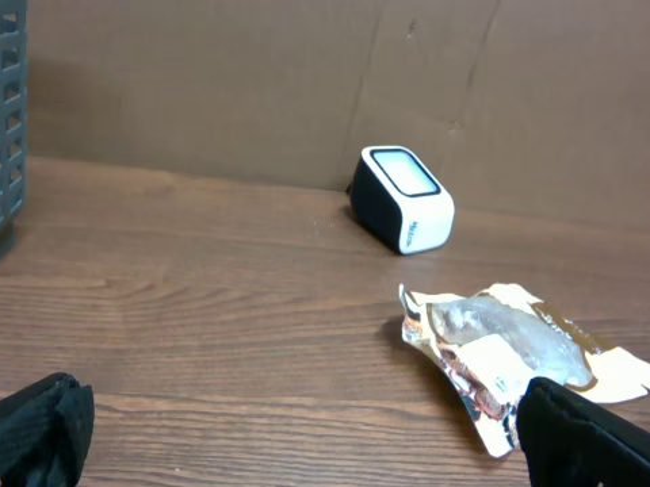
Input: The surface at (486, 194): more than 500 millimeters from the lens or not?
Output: yes
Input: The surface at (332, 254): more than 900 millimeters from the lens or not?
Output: no
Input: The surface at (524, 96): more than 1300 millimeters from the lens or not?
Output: no
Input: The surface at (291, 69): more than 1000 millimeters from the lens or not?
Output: no
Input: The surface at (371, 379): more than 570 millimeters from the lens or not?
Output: no
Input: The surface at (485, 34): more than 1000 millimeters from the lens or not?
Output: no
